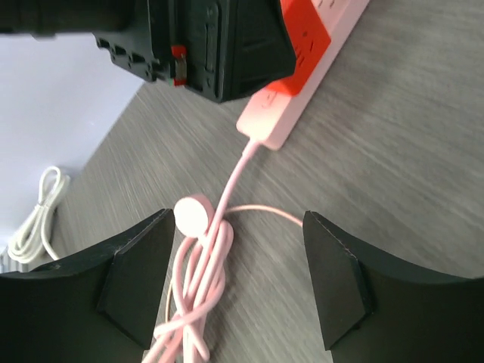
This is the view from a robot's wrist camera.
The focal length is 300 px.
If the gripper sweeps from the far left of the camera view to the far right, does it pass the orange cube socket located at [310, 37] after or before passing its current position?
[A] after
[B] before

A

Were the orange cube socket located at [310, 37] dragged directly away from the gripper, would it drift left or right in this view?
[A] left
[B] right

B

